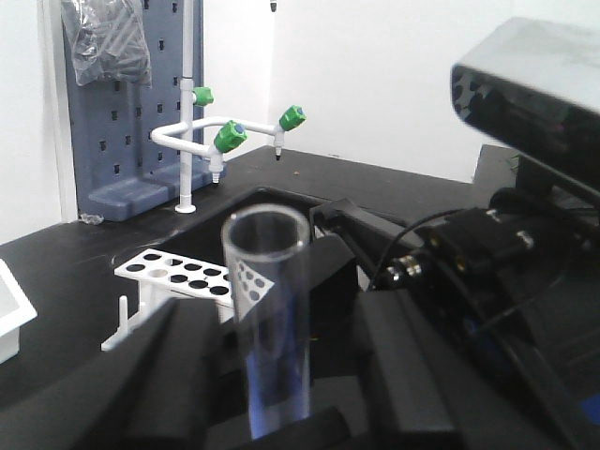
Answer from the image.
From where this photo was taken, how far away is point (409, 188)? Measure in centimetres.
I'd estimate 131.8 centimeters.

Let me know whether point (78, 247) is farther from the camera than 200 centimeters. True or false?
False.

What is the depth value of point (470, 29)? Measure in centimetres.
Somewhere near 130.2 centimeters.

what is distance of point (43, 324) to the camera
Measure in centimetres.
Roughly 61.1 centimeters.

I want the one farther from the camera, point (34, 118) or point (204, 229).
Point (204, 229) is more distant.

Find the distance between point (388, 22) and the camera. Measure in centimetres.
It's about 137.6 centimeters away.

